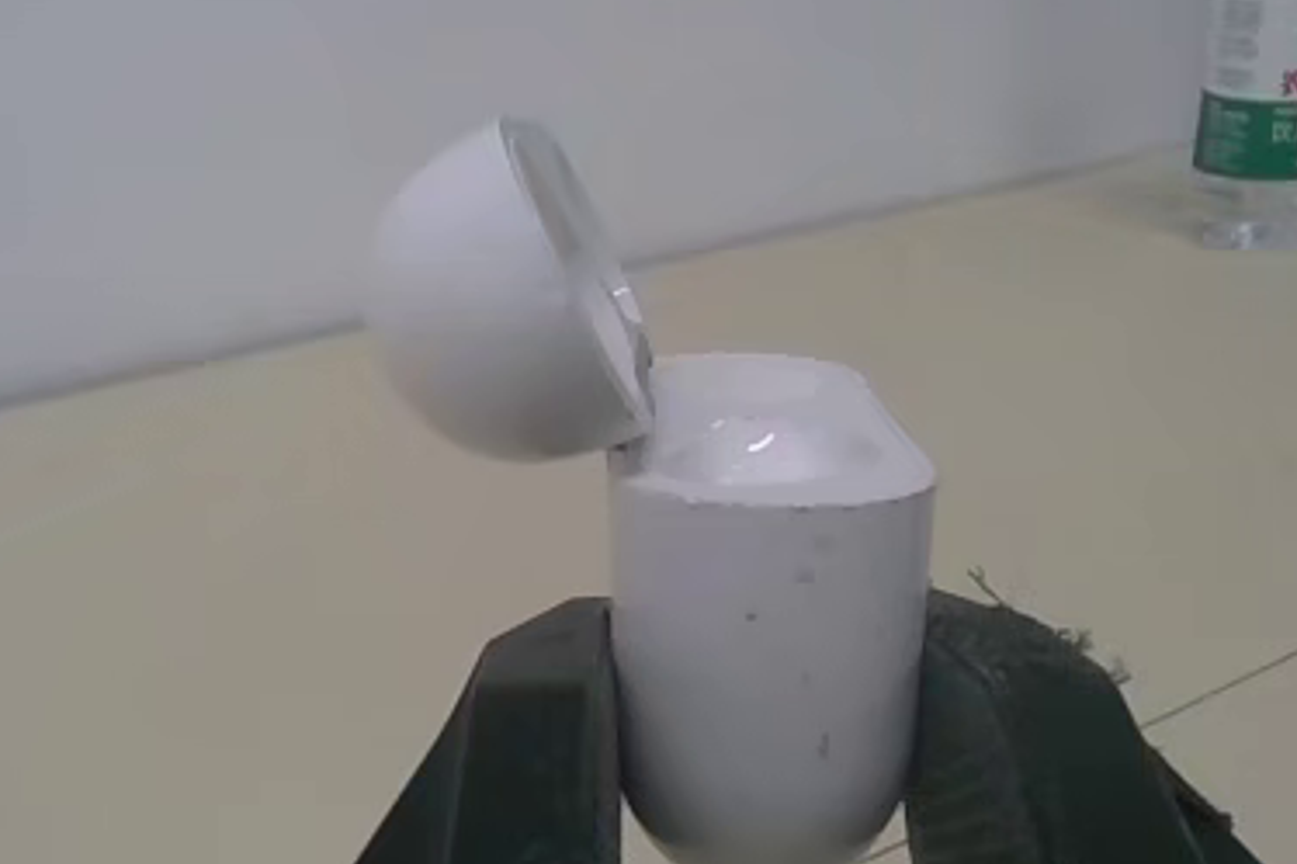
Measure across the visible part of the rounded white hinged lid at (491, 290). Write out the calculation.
True size ≈ 1.9 cm
Endpoints: (434, 160), (564, 455)
Size in the image = sqrt((564 - 434)^2 + (455 - 160)^2) = 322 px
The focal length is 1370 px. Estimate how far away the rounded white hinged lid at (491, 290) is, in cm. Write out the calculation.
Depth = focal length * true size / size in the image = 1370 * 1.9 / 322 = 8.1 cm
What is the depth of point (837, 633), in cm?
8.0
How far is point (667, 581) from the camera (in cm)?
8.2
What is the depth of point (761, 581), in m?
0.079
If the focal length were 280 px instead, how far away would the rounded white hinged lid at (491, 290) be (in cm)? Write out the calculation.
Depth = focal length * true size / size in the image = 280 * 1.9 / 322 = 1.7 cm
